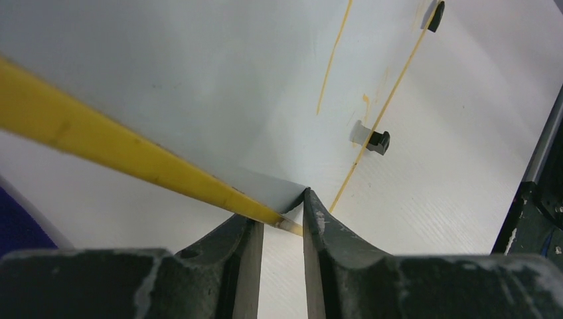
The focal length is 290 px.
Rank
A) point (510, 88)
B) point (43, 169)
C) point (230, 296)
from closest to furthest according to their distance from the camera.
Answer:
point (230, 296)
point (43, 169)
point (510, 88)

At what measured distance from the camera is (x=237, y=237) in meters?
0.086

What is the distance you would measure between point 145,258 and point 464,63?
1.410ft

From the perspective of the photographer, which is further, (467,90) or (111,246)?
(467,90)

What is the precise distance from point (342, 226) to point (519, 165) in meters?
0.412

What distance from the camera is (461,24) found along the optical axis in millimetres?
368

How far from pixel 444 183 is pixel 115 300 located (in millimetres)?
354

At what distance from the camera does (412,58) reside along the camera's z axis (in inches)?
12.82

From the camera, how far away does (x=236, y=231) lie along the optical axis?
3.57 inches

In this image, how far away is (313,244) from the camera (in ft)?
0.277

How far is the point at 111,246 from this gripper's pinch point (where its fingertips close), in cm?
13.3

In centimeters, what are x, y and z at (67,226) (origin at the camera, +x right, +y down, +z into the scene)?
(-14.5, 4.4, 18.8)

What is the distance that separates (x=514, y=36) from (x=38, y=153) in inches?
22.39

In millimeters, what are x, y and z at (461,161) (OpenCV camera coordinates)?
(208, 2, 339)

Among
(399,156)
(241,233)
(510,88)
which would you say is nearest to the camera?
(241,233)

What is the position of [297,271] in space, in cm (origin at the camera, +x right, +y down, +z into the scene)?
(0.9, 9.5, 24.5)

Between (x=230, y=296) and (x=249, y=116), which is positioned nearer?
(x=230, y=296)

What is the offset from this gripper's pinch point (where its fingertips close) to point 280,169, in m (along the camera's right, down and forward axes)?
(-0.001, -0.014, -0.018)

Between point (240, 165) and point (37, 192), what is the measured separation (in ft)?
0.552

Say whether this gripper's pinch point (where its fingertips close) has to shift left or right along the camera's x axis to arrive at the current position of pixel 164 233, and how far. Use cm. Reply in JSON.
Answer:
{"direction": "left", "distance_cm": 8.7}

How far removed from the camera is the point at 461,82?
0.355m

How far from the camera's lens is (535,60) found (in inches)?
16.77

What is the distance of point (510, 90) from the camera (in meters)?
0.394

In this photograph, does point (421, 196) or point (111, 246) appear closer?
point (111, 246)

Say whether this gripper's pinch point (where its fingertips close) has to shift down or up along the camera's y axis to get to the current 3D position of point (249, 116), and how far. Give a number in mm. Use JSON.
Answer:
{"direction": "up", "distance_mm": 34}

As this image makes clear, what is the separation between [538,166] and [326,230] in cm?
45.2

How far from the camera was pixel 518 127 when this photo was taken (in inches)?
15.42
